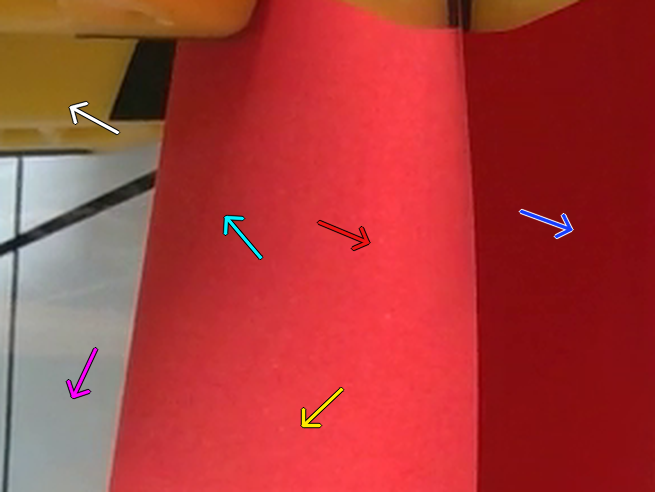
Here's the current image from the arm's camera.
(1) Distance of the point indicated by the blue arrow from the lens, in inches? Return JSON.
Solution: {"value_in": 3.8}
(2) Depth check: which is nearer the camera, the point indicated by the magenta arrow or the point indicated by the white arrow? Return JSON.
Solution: {"value": "point indicated by the white arrow"}
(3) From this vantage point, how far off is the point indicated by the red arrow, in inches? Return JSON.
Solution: {"value_in": 4.7}
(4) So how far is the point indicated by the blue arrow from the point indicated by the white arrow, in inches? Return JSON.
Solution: {"value_in": 3.8}
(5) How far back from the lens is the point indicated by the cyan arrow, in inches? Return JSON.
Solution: {"value_in": 5.5}
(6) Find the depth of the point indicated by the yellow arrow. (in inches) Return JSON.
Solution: {"value_in": 4.9}
